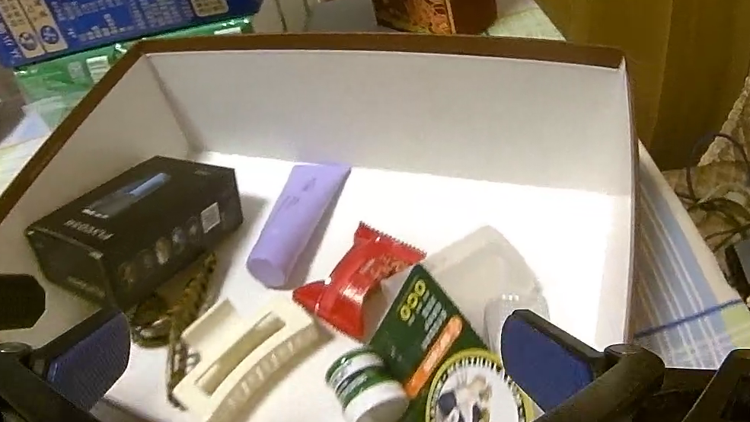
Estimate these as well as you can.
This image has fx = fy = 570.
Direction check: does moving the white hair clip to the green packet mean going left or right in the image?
Right.
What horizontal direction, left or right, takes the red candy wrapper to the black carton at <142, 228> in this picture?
Left.
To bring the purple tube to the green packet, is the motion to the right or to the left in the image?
Right.
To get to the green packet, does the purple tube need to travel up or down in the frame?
Down.
